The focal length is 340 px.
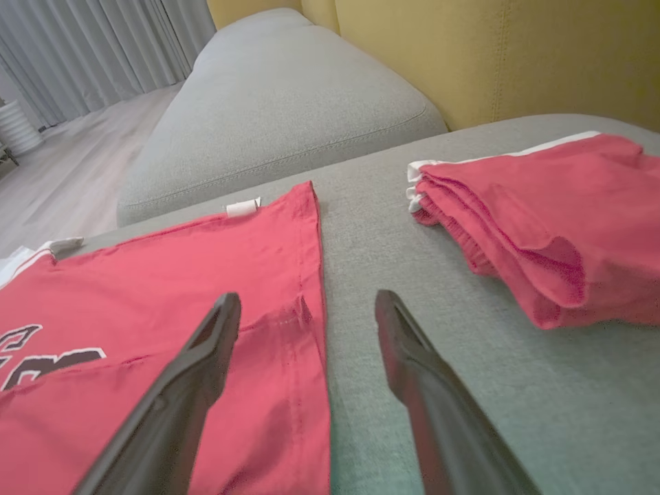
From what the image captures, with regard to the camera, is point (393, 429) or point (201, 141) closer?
point (393, 429)

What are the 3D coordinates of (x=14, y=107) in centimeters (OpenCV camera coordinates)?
(-249.2, -112.0, 248.1)

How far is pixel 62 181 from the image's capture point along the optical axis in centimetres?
178.4

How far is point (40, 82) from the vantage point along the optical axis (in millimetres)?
3023

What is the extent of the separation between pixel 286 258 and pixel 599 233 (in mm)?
168

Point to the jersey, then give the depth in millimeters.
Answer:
(150, 302), 223 millimeters

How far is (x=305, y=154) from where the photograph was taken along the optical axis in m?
0.504

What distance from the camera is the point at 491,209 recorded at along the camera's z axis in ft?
0.554

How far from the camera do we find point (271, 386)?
155 millimetres

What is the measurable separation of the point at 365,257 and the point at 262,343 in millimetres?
91

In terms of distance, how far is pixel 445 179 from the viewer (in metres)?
0.202

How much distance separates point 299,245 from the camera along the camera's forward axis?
242 millimetres

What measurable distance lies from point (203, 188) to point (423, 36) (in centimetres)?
44.1

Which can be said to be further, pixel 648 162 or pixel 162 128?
pixel 162 128

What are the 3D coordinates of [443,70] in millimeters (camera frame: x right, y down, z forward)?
(175, -273, 556)

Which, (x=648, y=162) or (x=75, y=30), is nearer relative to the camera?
(x=648, y=162)

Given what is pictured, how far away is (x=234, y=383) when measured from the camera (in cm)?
16.2

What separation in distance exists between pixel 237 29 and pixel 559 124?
185.4cm
